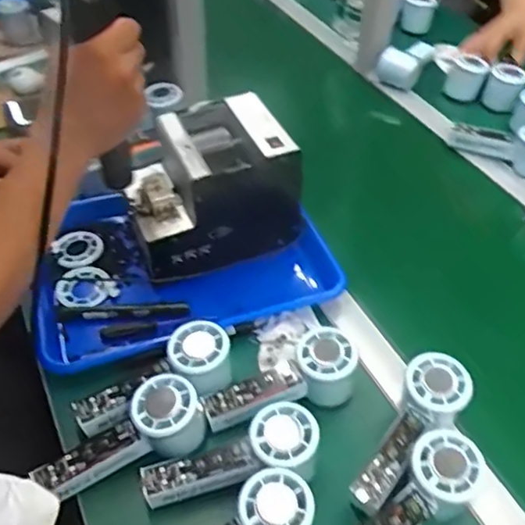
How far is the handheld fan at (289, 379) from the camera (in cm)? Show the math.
Opposite edges: (202, 402), (356, 350)
True span ≈ 15.2 cm
Span in the image = √((356 − 202)² + (402 − 350)²) = 163 px
Focal length ≈ 590 px
Distance = focal length × true span ÷ span in the image = 590 × 15.2 ÷ 163 = 55.0 cm
